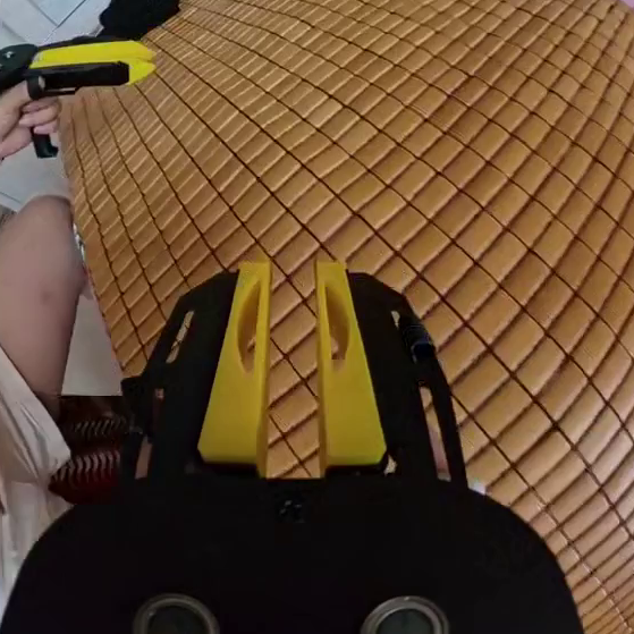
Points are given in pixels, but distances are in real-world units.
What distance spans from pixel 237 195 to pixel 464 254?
0.801 ft

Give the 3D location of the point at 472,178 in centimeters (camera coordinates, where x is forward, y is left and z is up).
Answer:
(26.2, -15.0, 12.5)

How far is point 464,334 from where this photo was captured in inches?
9.82

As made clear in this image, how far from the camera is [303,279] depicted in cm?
29.4

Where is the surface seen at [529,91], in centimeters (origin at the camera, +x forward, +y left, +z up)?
(25.0, -24.6, 23.6)

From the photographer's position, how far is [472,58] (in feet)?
0.892

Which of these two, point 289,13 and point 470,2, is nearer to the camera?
point 470,2

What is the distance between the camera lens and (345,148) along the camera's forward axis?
30.1 cm

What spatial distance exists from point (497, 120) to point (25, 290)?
2.110 ft

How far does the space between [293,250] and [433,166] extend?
0.529 feet

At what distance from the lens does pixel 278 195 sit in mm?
314

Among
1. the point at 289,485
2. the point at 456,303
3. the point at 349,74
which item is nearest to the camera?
the point at 289,485

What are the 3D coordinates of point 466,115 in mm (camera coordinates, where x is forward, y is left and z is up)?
(269, -163, 203)

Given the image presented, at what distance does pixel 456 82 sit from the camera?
0.902 ft

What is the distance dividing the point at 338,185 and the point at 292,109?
132mm

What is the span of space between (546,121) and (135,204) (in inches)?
20.62

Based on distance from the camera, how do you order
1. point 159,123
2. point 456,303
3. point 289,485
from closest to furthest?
point 289,485 → point 456,303 → point 159,123

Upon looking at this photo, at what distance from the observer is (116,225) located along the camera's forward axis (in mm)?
387

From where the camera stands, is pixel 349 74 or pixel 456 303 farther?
pixel 349 74

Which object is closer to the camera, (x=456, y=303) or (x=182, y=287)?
(x=456, y=303)

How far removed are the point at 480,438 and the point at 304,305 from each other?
0.625ft

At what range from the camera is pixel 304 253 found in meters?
0.297

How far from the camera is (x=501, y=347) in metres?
0.240
